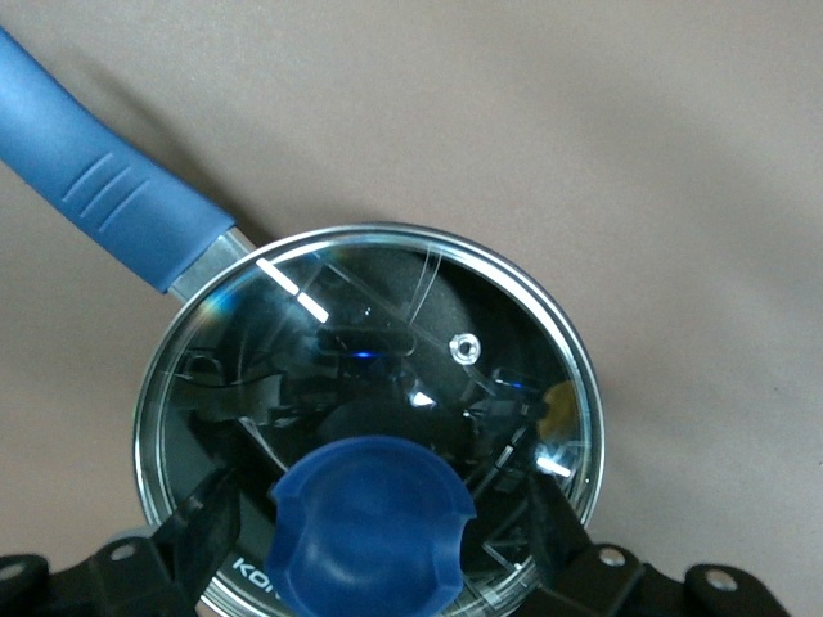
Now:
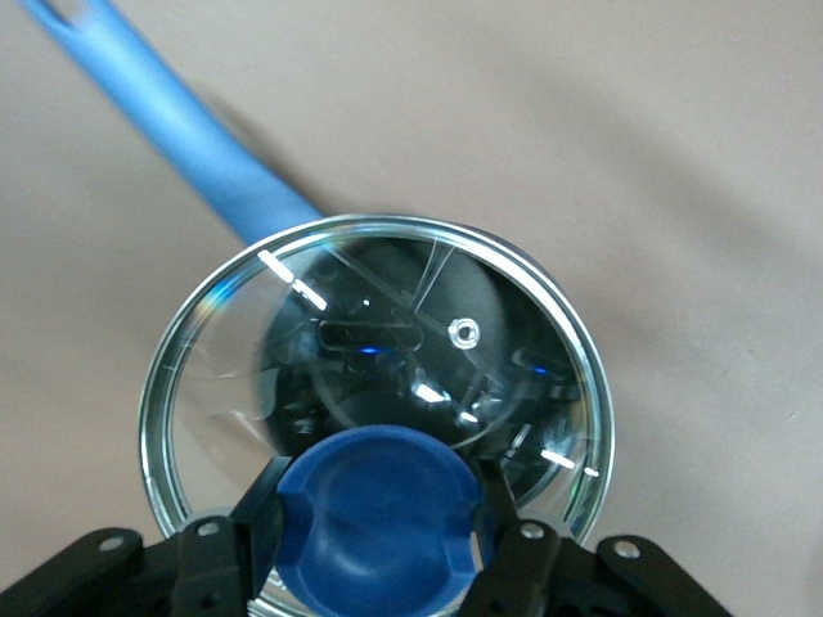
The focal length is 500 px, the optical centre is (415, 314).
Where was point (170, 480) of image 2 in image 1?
moved
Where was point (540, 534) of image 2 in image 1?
on the gripper
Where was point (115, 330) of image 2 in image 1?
out of view
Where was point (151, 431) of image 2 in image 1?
moved
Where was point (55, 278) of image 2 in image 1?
out of view
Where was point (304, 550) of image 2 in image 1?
moved
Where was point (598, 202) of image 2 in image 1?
[602, 210]
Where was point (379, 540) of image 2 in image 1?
moved
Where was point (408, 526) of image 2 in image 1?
moved
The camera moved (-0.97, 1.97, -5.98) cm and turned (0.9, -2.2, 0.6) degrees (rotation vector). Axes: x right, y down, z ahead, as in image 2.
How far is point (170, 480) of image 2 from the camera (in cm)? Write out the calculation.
Same point in image 1: it moved, so can't triangulate
Depth ≈ 17.9 cm
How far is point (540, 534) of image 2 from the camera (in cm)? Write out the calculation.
Same point in image 1: it moves with the camera, so can't triangulate
Depth ≈ 11.3 cm
